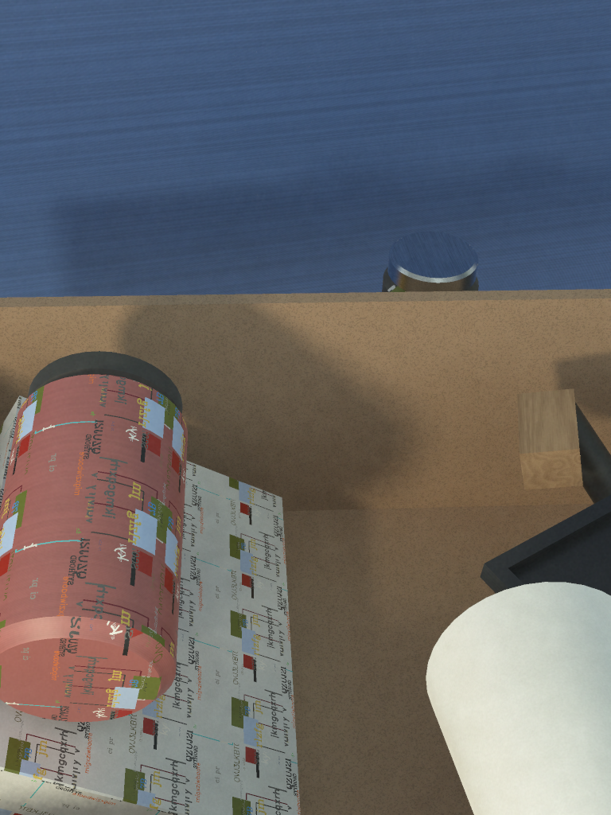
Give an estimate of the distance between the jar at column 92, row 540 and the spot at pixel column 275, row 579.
They're about 7.5 inches apart.
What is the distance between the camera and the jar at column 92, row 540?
18.5 inches, roughly.
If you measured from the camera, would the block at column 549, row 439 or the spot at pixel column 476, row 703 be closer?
The spot at pixel column 476, row 703 is closest.
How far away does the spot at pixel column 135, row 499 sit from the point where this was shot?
19.4 inches.
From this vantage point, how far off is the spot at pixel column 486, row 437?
That's 28.3 inches.
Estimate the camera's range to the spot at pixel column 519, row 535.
About 29.2 inches from the camera.
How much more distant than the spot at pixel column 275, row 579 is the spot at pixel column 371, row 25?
The spot at pixel column 371, row 25 is 6.6 inches farther back.
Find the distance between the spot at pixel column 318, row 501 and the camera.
29.5 inches or so.
